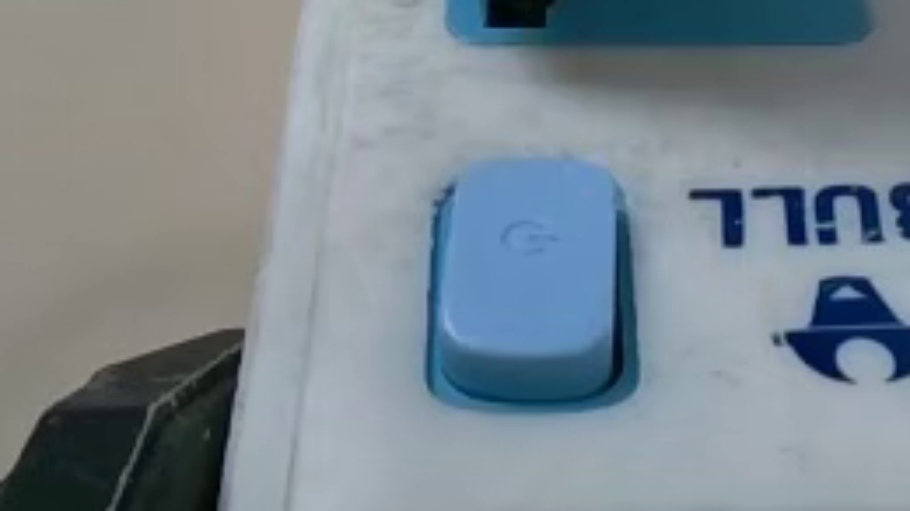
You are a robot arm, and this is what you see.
Is the left half of the image free of the power strip?
Yes.

Would swinging the camera right bring the power strip closer to the middle of the image?
Yes.

